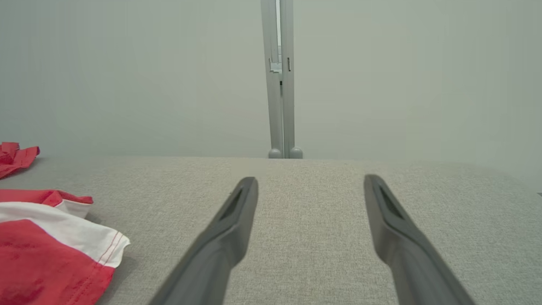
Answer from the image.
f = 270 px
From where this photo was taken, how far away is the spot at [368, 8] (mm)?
approximately 597 millimetres

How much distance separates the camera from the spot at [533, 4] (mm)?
approximately 526 millimetres

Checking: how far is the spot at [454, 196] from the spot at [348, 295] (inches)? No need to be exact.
approximately 9 inches

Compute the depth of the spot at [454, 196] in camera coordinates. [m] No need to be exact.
approximately 0.34 metres

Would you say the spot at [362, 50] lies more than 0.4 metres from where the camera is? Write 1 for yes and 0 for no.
1

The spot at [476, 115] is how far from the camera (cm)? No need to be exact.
approximately 65 centimetres

